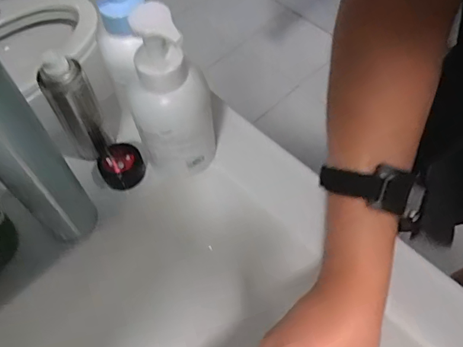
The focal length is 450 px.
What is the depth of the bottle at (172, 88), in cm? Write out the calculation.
Opposite edges: (139, 4), (195, 173)
True size ~ 16.9 cm
Apparent size = sqrt((195 - 139)**2 + (173 - 4)**2) = 178 px
Distance from the camera = focal length * true size / apparent size = 450 * 16.9 / 178 = 42.7 cm
